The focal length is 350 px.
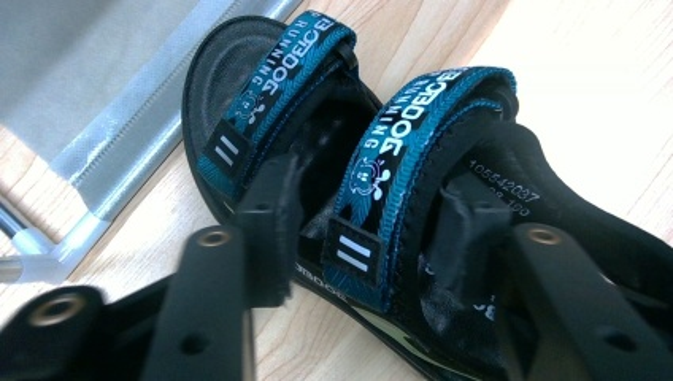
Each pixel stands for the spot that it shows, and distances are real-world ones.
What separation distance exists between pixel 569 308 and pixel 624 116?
0.501 feet

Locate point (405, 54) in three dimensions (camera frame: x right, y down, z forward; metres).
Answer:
(0.034, -0.067, 0.170)

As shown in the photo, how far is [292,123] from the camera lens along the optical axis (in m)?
0.108

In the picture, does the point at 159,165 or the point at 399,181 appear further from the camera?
the point at 159,165

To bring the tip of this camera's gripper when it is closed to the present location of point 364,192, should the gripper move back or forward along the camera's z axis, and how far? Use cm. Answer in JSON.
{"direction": "back", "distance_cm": 1.9}

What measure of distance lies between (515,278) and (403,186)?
0.102ft

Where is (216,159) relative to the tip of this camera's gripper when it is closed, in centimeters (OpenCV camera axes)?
(-4.4, -0.5, 0.4)

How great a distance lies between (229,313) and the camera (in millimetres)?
56

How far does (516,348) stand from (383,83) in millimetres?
131

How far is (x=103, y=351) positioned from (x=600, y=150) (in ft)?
0.643

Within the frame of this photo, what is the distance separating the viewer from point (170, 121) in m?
0.168

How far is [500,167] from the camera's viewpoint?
114 millimetres

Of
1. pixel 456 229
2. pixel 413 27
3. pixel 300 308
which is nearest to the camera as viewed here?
pixel 456 229

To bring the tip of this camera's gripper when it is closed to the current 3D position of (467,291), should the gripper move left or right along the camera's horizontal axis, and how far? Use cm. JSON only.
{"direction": "right", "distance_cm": 2.7}

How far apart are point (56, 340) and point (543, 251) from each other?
0.286ft

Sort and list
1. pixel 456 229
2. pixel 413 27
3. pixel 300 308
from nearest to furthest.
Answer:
pixel 456 229 → pixel 300 308 → pixel 413 27

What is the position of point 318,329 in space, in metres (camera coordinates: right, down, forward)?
(-0.008, 0.061, 0.151)

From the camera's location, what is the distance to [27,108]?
0.174m

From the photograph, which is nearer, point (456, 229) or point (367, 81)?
point (456, 229)

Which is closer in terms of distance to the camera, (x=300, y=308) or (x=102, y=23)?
(x=300, y=308)

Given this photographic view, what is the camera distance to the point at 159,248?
0.523ft

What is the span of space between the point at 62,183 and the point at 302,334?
13.7 cm

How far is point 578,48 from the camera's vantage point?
6.56 inches

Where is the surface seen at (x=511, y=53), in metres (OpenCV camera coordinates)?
(0.086, -0.067, 0.168)

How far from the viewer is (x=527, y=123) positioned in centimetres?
16.1

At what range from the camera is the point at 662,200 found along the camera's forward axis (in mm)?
153

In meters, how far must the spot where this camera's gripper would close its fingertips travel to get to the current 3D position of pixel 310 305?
0.073
